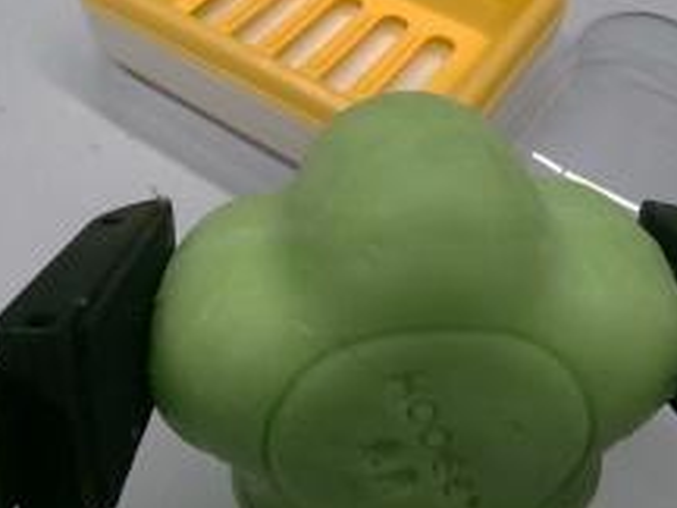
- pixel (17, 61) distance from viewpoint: 22 cm
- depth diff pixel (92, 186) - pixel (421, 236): 13 cm
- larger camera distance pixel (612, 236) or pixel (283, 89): Pixel (283, 89)
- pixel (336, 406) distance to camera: 7 cm
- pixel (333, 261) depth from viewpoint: 7 cm
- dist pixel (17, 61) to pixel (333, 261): 20 cm
